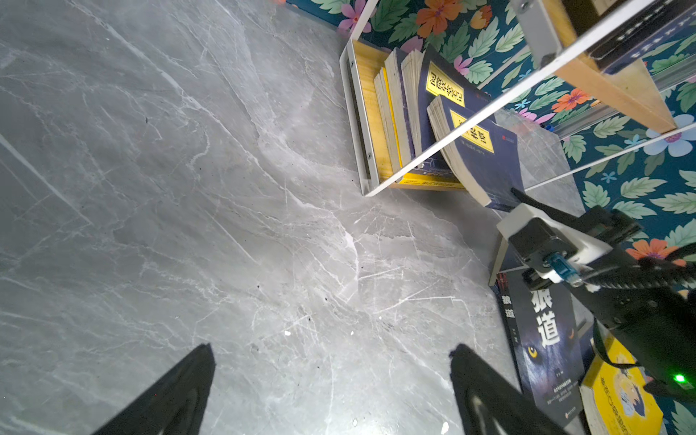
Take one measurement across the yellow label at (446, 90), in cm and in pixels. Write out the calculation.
Real span ≈ 5.8 cm
Opposite edges: (428, 75), (464, 105)
Apparent span = √((464 - 428)² + (105 - 75)²) = 47 px
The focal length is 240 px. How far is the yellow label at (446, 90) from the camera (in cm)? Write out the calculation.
Distance = focal length · real span / apparent span = 240 · 5.8 / 47 = 29.6 cm
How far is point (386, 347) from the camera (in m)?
0.26
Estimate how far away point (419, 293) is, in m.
0.31
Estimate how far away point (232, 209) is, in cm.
23.6
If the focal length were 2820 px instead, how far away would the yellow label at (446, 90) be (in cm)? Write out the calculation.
Distance = focal length · real span / apparent span = 2820 · 5.8 / 47 = 348.0 cm
